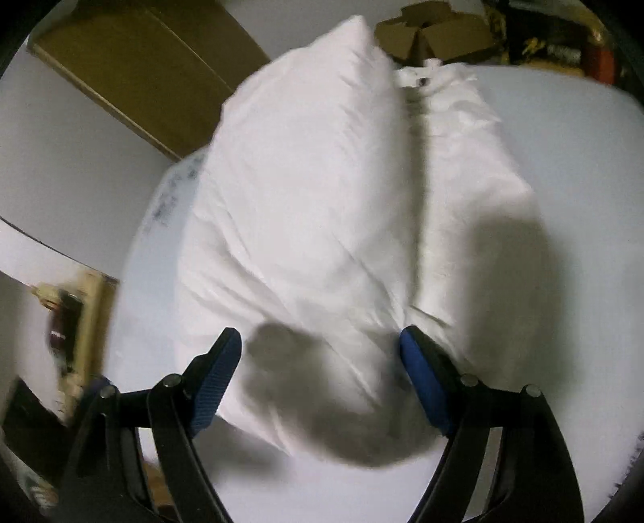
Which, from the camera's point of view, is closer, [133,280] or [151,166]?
[133,280]

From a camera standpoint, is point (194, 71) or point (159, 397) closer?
point (159, 397)

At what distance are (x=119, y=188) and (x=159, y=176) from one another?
17.7 centimetres

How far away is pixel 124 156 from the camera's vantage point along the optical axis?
23.60 inches

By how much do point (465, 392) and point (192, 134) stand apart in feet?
3.759

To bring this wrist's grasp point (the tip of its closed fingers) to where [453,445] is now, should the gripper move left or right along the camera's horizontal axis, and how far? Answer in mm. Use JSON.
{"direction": "right", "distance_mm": 34}

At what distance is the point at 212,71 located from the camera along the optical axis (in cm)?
88.2

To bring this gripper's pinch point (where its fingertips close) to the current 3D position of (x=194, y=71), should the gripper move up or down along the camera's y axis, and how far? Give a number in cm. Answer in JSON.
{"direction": "up", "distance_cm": 93.7}

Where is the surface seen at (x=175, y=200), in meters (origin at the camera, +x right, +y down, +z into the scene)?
(-0.420, -0.184, 0.620)

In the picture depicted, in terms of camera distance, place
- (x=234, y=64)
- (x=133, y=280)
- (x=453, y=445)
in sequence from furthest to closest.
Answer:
(x=234, y=64), (x=133, y=280), (x=453, y=445)

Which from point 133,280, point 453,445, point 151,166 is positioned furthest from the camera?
point 151,166

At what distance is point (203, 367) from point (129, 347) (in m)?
0.572

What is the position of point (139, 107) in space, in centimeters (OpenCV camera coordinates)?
(-68.2, -58.9, 60.3)

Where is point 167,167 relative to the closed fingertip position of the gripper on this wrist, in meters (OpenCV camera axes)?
(-0.583, -0.403, 0.640)

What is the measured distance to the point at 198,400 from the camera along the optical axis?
0.066m

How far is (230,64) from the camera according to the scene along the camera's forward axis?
0.974 metres

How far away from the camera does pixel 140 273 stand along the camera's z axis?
1.784 feet

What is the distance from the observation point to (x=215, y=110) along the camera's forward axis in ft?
3.105

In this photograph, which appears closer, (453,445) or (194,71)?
(453,445)

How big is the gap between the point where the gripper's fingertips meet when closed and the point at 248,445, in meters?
0.193

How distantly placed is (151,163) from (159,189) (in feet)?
0.358

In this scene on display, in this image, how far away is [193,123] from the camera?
0.846 meters

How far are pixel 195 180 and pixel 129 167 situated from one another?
13.21 inches

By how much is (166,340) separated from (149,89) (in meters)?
0.960

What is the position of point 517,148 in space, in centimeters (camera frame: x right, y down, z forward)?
(23.8, -13.7, 20.0)

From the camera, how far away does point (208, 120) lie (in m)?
0.915

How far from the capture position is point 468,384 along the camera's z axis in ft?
0.217
